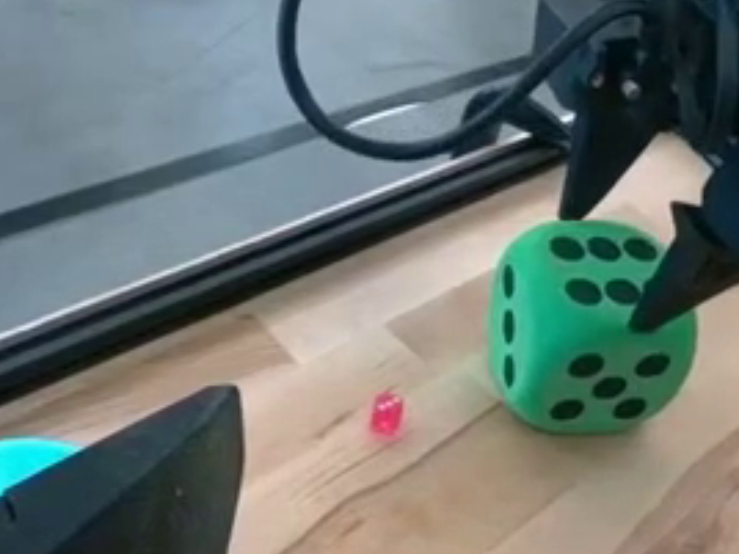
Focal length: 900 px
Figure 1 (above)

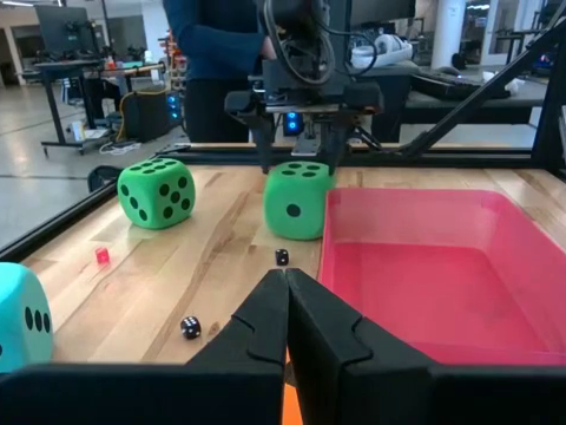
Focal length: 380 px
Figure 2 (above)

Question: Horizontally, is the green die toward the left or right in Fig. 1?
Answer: right

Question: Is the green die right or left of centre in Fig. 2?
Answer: left

